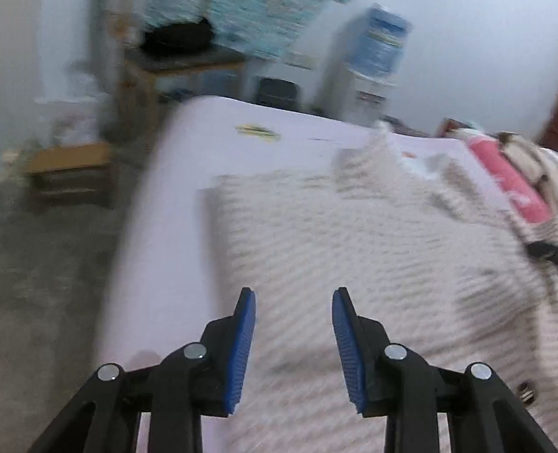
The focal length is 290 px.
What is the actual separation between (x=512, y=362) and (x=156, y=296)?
0.320 metres

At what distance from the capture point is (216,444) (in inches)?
5.54

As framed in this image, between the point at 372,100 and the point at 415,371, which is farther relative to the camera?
the point at 372,100

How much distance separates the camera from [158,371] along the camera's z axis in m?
0.066

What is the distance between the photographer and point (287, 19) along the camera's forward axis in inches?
50.56

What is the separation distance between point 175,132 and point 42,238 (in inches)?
27.52

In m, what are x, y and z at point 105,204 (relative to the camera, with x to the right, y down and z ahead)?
(-0.583, -0.074, 0.842)

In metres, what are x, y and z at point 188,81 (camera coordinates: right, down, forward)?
(-0.492, -0.781, 1.368)

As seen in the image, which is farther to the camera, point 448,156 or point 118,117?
point 118,117

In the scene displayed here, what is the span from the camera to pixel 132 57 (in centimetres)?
78.8

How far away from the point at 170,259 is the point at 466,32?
6.553 ft

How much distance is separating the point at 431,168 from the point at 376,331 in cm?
41.5

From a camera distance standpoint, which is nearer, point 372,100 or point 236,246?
point 236,246

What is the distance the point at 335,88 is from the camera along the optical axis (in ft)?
5.191

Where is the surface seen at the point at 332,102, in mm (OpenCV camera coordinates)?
(321, -755, 1630)

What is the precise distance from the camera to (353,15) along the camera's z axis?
4.127 feet

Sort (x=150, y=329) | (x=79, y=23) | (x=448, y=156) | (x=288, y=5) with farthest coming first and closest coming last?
1. (x=288, y=5)
2. (x=79, y=23)
3. (x=448, y=156)
4. (x=150, y=329)

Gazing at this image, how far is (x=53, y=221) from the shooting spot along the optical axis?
0.741 metres

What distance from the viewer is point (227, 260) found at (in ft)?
0.730

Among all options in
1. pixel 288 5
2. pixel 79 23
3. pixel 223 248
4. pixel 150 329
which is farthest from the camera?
pixel 288 5

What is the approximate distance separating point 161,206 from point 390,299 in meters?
0.229

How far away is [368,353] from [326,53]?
5.707 feet

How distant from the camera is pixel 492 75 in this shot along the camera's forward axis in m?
1.388
